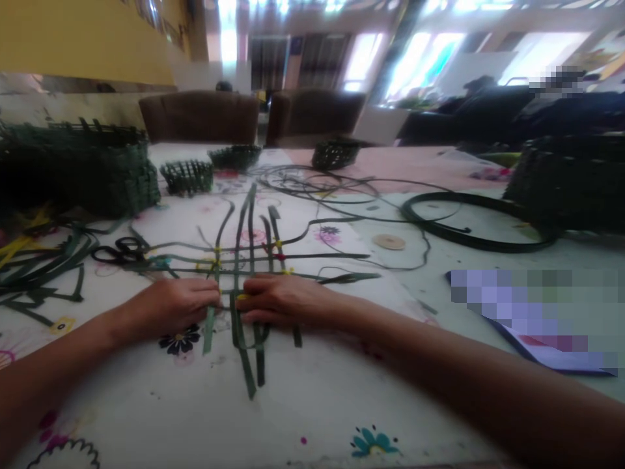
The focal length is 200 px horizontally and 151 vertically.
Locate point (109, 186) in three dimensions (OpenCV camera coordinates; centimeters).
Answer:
(-37.0, -12.5, 28.2)

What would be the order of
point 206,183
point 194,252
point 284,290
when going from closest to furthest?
point 284,290
point 194,252
point 206,183

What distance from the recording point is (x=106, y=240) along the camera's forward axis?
29.4cm

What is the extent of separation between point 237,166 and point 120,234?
1.755 feet

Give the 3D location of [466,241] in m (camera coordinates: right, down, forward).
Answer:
(0.294, 0.021, 0.548)

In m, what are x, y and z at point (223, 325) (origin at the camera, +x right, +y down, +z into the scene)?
(-0.113, 0.161, 0.243)

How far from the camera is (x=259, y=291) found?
251 mm

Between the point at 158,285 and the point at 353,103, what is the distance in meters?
1.997

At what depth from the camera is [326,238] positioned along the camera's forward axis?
45.1 centimetres

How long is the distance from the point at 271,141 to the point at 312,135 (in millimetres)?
314

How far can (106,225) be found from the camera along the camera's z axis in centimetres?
33.0

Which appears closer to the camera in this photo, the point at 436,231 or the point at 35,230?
the point at 35,230

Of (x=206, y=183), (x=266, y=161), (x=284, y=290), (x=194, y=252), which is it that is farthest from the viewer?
(x=266, y=161)

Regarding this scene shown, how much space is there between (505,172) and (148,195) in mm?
1096

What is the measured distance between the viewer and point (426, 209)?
2.111ft

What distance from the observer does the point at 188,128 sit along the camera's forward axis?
1.109 m

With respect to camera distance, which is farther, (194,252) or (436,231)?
(436,231)

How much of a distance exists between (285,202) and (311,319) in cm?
40.8

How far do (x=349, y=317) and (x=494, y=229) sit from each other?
52.0 centimetres

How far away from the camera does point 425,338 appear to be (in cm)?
23.7

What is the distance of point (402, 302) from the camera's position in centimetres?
35.0

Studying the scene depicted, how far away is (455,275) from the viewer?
43.9 cm

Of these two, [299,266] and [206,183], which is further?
[206,183]
